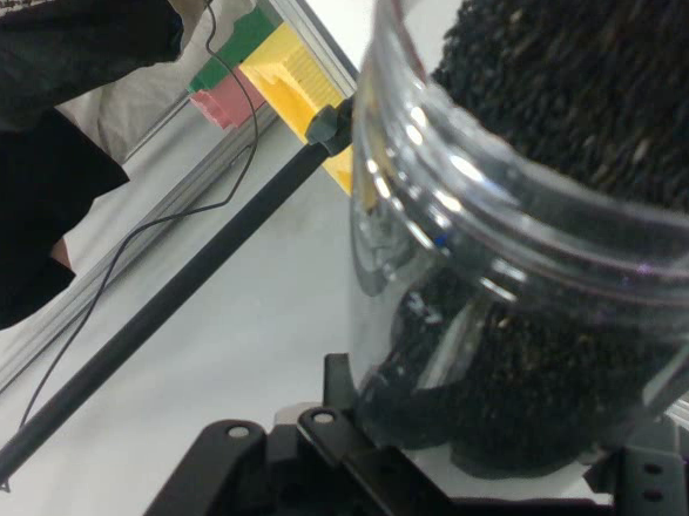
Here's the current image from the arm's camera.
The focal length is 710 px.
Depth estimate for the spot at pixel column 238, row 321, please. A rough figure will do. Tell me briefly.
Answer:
The spot at pixel column 238, row 321 lies at roughly 1.30 m from the camera.
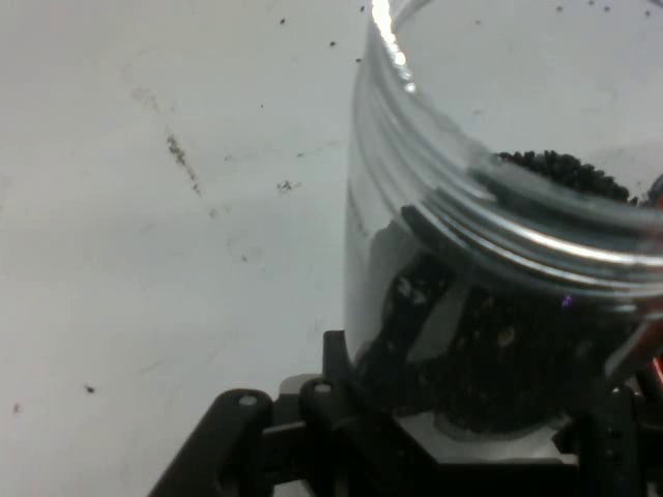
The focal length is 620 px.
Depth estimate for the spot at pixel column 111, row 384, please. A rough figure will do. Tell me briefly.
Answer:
The spot at pixel column 111, row 384 lies at roughly 0.27 m from the camera.
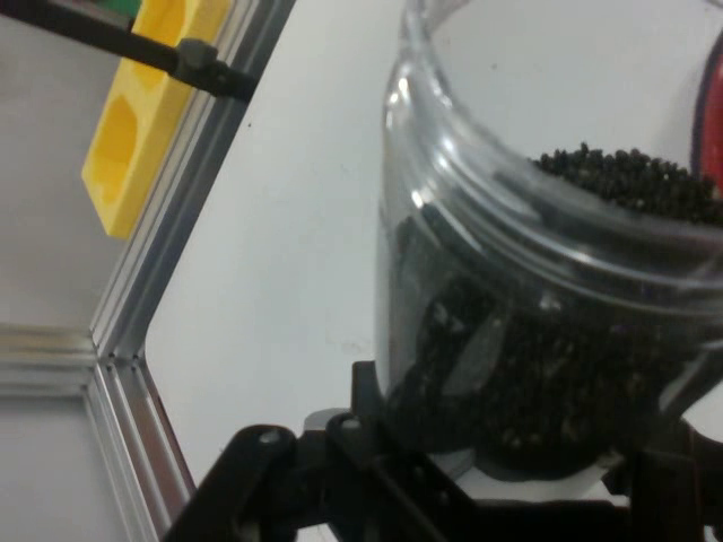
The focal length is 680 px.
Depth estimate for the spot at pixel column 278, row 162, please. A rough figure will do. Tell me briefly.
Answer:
The spot at pixel column 278, row 162 lies at roughly 0.51 m from the camera.
